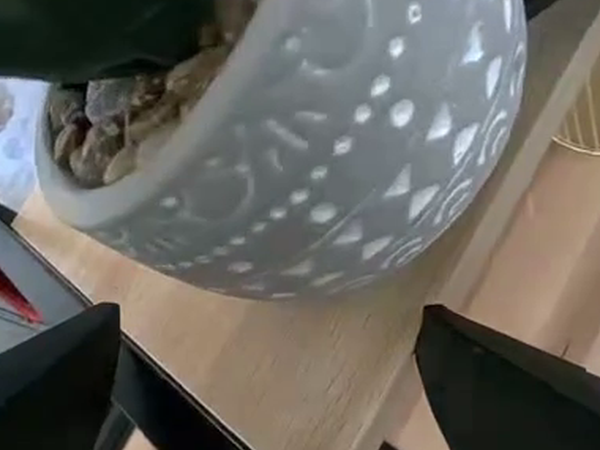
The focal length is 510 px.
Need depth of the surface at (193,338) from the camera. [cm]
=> ~13.9 centimetres.
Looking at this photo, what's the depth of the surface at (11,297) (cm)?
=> ~125.7 centimetres.
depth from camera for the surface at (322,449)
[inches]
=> ~4.3 inches.
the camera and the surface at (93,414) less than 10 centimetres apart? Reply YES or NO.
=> YES.
